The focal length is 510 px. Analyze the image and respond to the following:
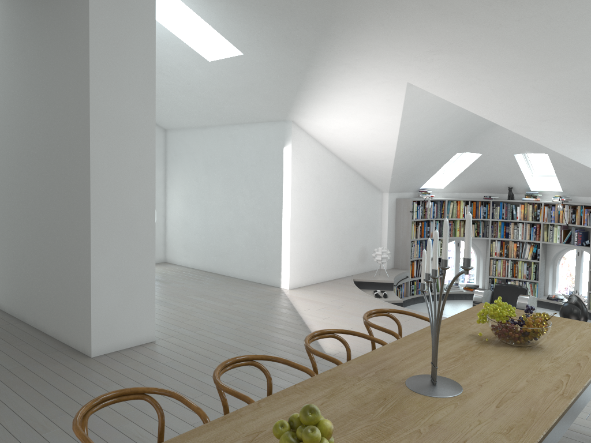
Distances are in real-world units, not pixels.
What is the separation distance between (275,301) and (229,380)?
280 cm

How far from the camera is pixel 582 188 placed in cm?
930

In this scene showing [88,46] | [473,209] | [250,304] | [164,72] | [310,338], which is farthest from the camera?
[473,209]

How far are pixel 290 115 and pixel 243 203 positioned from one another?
1.81 meters

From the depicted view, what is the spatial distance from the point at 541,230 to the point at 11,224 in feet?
29.3

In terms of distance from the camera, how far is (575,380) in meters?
2.53

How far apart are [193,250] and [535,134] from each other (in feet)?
20.1

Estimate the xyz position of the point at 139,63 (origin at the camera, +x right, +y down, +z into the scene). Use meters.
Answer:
(-1.56, -1.43, 5.12)

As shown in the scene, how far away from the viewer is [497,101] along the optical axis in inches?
223

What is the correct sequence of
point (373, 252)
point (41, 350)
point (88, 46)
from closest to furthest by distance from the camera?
point (88, 46)
point (41, 350)
point (373, 252)

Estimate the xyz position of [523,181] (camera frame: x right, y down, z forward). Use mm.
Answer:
(4424, -480, 9914)

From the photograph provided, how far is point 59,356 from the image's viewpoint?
4940 millimetres

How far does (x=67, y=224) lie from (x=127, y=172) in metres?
0.82

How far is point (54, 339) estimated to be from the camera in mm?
5424

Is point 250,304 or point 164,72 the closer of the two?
point 250,304

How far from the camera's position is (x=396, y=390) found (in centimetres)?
239

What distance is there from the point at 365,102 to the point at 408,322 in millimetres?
2821

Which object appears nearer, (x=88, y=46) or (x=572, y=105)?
(x=88, y=46)

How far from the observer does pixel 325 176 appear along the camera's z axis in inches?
334

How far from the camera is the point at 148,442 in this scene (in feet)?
11.2

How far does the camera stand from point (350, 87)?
6.32 metres

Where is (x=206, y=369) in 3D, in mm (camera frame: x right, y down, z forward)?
(-809, 1493, 4674)

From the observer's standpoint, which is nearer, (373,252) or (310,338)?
(310,338)
